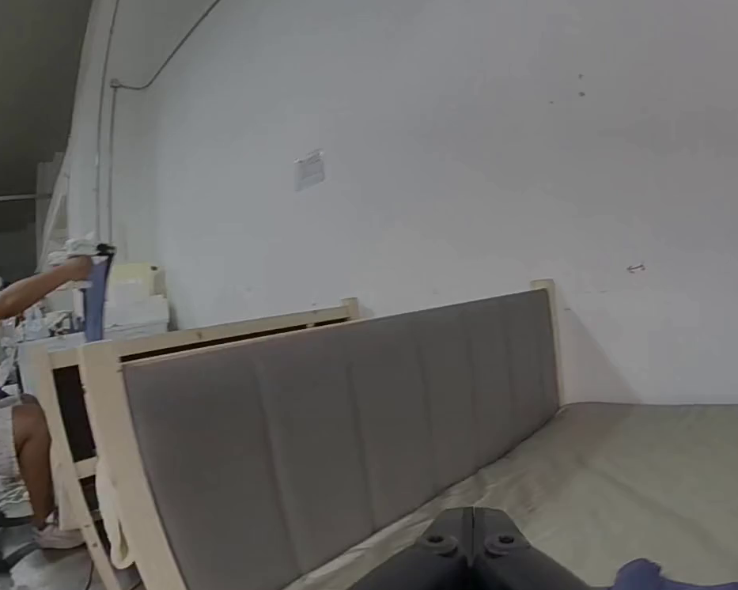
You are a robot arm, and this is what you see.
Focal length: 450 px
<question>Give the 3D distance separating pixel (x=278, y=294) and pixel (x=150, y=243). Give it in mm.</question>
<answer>2177 mm or so.</answer>
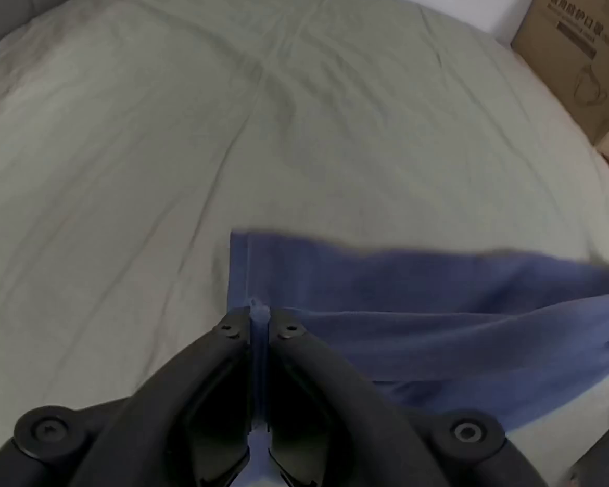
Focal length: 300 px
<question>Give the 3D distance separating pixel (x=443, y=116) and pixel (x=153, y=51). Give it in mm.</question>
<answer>406 mm or so.</answer>
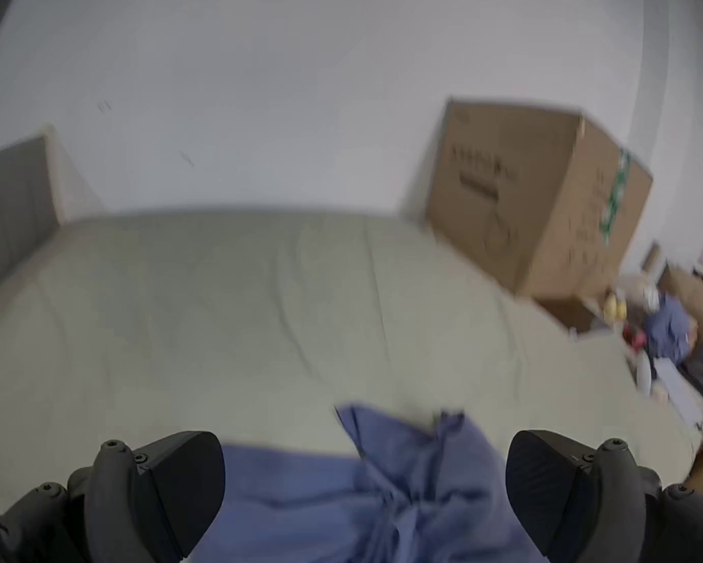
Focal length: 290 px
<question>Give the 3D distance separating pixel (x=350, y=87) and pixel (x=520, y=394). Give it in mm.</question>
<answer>1013 mm or so.</answer>
